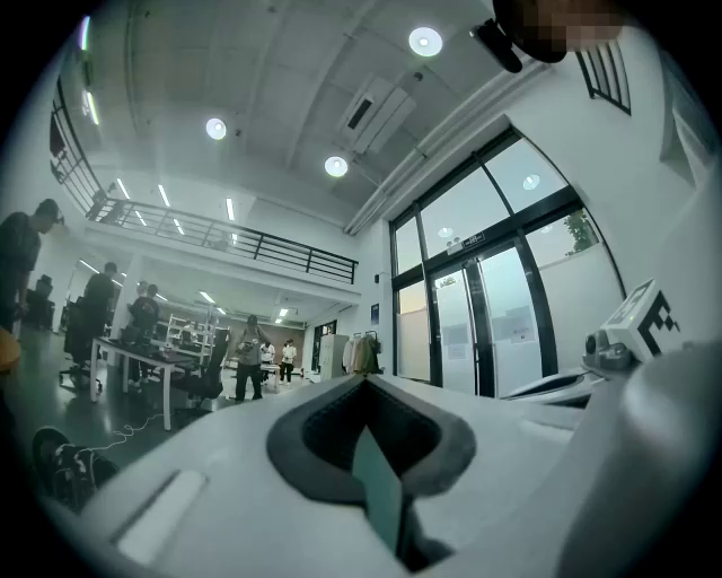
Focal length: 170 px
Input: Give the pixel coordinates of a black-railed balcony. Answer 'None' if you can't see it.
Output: 227,241
